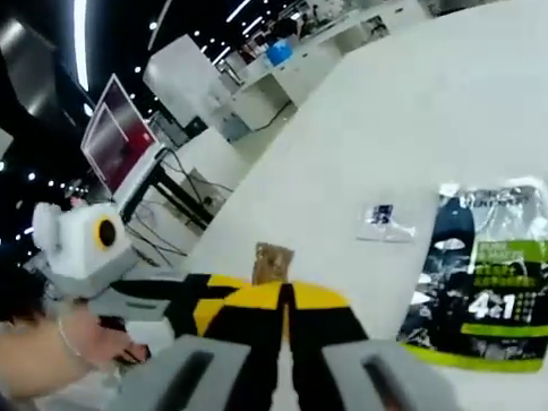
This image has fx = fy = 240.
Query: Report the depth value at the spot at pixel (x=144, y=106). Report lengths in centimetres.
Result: Looks like 469.8 centimeters.
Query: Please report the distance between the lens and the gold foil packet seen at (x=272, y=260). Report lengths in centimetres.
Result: Maybe 14.7 centimeters.
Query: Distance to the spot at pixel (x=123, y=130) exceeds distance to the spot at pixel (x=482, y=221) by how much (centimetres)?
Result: 38.3 centimeters farther.
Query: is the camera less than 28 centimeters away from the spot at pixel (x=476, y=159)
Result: yes
